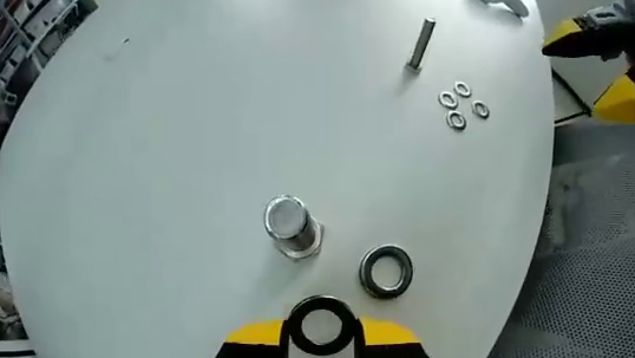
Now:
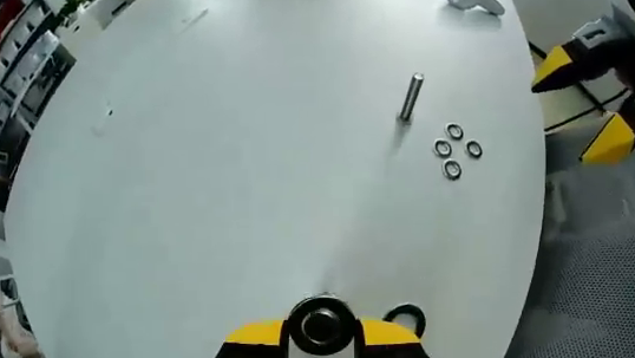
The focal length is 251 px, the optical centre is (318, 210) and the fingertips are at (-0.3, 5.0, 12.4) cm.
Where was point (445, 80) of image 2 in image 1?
[459, 50]
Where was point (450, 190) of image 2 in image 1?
[453, 141]
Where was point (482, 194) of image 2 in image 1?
[486, 152]
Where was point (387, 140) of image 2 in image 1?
[393, 82]
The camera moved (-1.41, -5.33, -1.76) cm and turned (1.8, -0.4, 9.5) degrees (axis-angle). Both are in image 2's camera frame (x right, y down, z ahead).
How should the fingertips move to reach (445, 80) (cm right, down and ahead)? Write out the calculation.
Same point in image 1: (459, 50)
Lens distortion: too large to triangulate
Estimated depth ≈ 23.2 cm
Right of the camera ≈ 14.6 cm
Down from the camera ≈ -14.8 cm
Offset = (right, down, depth) − fingertips = (14.6, -14.8, 23.2) − (-0.3, 5.0, 12.4) = (14.9, -19.8, 10.8) cm
Between the fingers? no
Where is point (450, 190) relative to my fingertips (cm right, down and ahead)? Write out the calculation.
Same point in image 1: (453, 141)
Lens distortion: too large to triangulate
Estimated depth ≈ 20.0 cm
Right of the camera ≈ 11.7 cm
Down from the camera ≈ -1.7 cm
Offset = (right, down, depth) − fingertips = (11.7, -1.7, 20.0) − (-0.3, 5.0, 12.4) = (12.0, -6.7, 7.6) cm
Between the fingers? no
